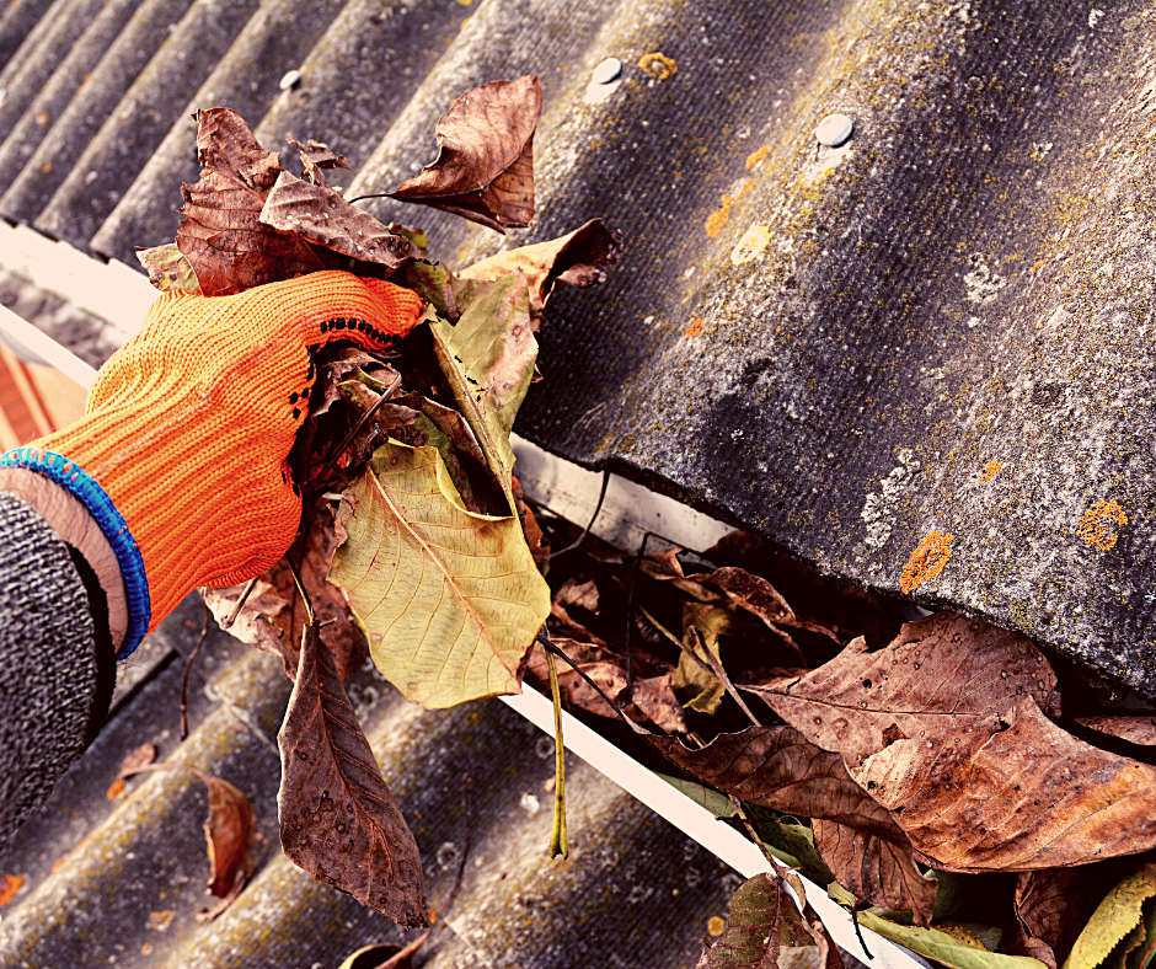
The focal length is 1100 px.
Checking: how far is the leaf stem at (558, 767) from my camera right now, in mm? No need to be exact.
approximately 372 mm
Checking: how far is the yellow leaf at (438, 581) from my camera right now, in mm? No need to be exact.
approximately 357 mm
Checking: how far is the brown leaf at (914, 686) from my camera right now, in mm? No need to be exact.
approximately 375 mm
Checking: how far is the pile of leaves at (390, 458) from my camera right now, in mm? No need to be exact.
approximately 369 mm
